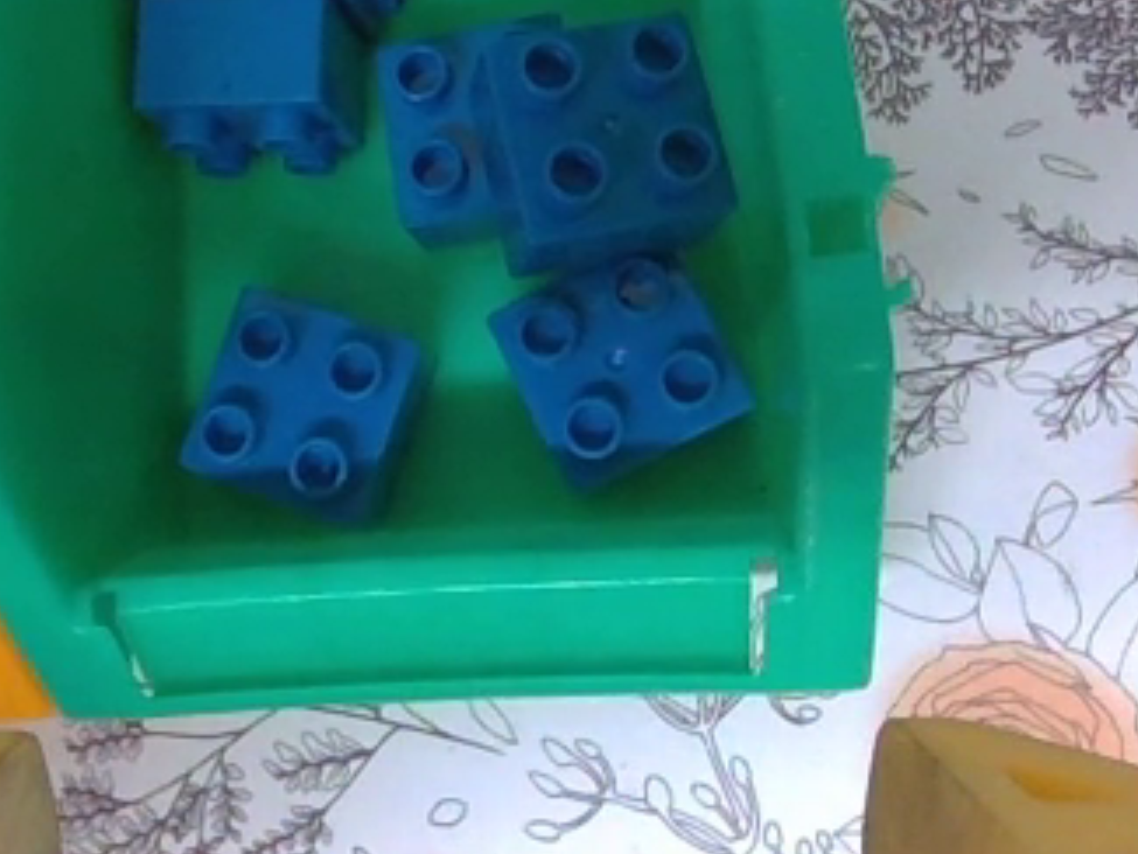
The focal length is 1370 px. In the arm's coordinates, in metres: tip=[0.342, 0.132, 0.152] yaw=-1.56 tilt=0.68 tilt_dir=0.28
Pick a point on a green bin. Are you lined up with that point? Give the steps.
Green bin: pixel (467, 638)
Spot straight below the gripper: (608, 676)
Gap right in the picture ≈ -0.020 m
Gap up in the picture ≈ 0.005 m
Picture right, in the arm's axes = (cos(yaw), sin(yaw)) = (cos(-1.56), sin(-1.56)) = (0.011, -1.000)
Picture up, in the arm's axes = (-sin(yaw), cos(yaw)) = (1.000, 0.011)
Move = gap right · picture right + gap up · picture up = -0.020 · (0.011, -1.000) + 0.005 · (1.000, 0.011) = (0.005, 0.020) m
New position = tip + move = (0.342, 0.132) + (0.005, 0.020) = (0.347, 0.152) m
Distance to move = √(0.005² + 0.020²) = 0.021 m
Lined up (within 0.02 m)? 0.021 ≥ 0.02, so no
